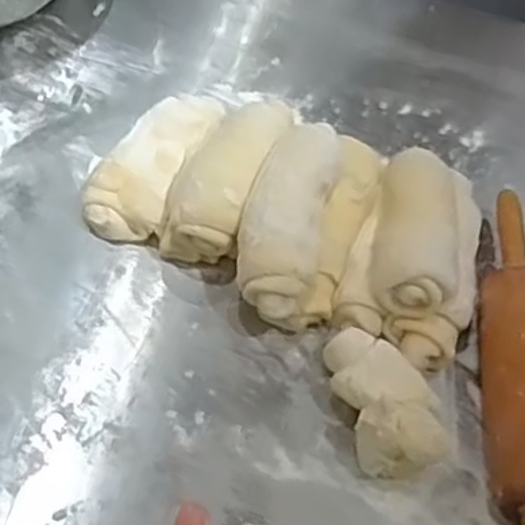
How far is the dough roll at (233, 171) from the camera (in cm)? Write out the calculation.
Endpoints: (260, 101), (180, 262)
True span ≈ 13.8 cm
Span in the image = √((260 - 180)² + (262 - 101)²) = 180 px
Focal length ≈ 780 px
Distance = focal length × true span / span in the image = 780 × 13.8 / 180 = 59.8 cm
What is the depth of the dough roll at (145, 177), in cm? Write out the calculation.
Endpoints: (185, 95), (105, 240)
True span ≈ 13.3 cm
Span in the image = √((185 - 105)² + (240 - 95)²) = 166 px
Distance = focal length × true span / span in the image = 780 × 13.3 / 166 = 62.5 cm
